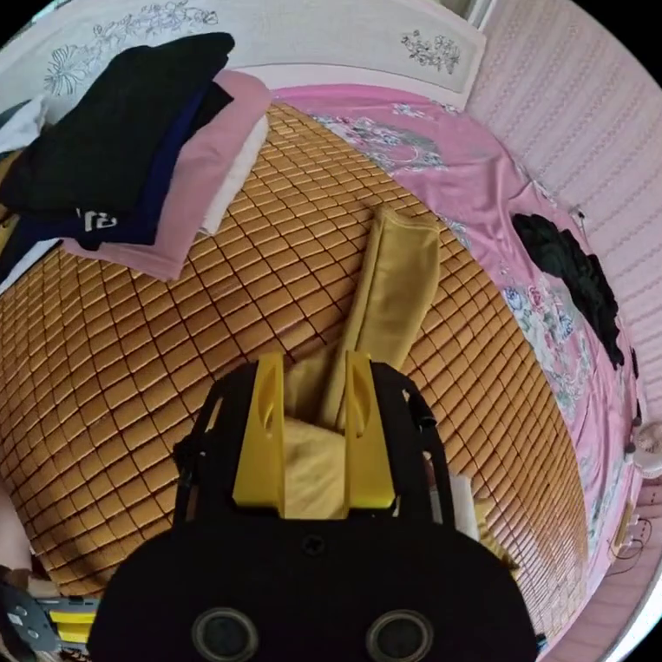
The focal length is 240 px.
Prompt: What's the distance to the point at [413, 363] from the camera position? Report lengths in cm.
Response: It's 29.7 cm away.

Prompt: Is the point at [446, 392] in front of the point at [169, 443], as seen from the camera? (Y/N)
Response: N

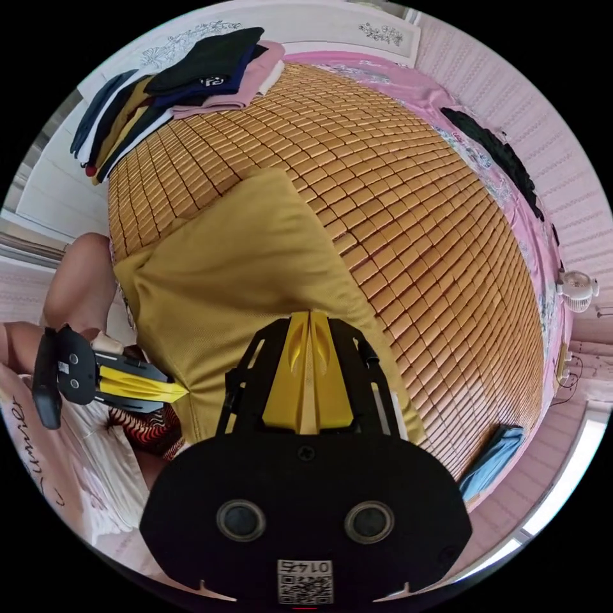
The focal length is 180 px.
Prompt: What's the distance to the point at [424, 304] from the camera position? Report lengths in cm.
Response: It's 25.6 cm away.

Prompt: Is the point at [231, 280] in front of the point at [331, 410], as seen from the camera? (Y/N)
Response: N

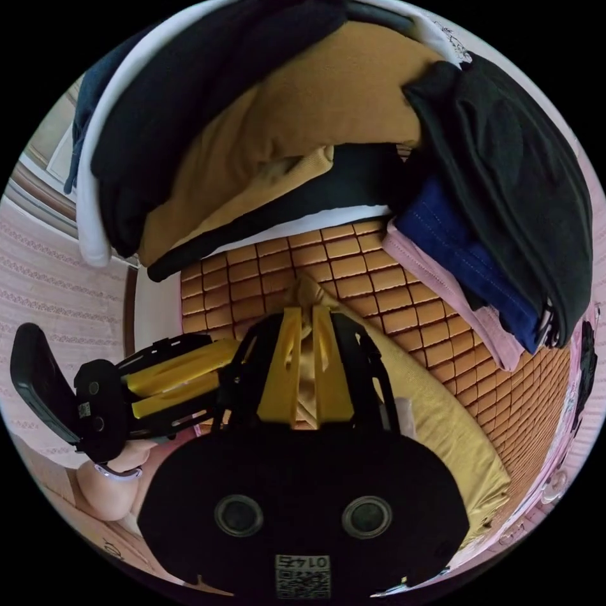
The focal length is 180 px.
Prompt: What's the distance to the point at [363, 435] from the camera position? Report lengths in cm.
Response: It's 4.5 cm away.

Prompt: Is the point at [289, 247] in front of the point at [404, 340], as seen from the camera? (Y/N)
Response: N

